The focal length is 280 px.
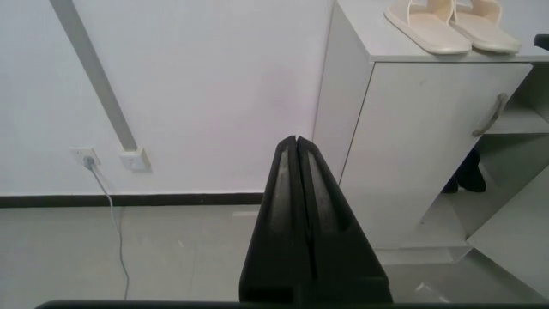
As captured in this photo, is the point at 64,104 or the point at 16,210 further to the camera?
the point at 16,210

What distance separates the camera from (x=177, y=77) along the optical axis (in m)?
0.629

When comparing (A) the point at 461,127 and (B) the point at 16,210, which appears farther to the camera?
(B) the point at 16,210

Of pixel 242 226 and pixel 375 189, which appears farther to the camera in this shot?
pixel 242 226

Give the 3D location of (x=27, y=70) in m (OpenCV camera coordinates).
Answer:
(-0.520, -0.186, 0.597)

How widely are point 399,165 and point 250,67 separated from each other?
36.9 centimetres

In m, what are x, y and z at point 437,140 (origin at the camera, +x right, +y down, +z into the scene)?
(0.280, -0.030, 0.469)

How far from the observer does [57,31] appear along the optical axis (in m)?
0.545

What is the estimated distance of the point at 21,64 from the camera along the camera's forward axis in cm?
58.7

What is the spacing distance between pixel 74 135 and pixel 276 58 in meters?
0.553

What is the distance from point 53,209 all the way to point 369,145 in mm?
994

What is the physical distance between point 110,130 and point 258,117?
14.93 inches

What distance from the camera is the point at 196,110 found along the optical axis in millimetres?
689

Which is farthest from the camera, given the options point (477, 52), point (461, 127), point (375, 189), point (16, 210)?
point (16, 210)

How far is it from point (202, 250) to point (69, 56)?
1.966ft

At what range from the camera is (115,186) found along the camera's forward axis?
2.836 feet

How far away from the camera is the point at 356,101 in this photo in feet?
1.383

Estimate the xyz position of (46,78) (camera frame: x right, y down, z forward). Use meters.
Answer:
(-0.491, -0.175, 0.612)

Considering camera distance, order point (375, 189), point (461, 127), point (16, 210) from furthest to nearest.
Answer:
point (16, 210)
point (375, 189)
point (461, 127)

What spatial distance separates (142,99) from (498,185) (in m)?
0.863

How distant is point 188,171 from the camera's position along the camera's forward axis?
0.834 m

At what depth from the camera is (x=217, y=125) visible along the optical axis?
72.5cm

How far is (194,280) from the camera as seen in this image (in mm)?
798
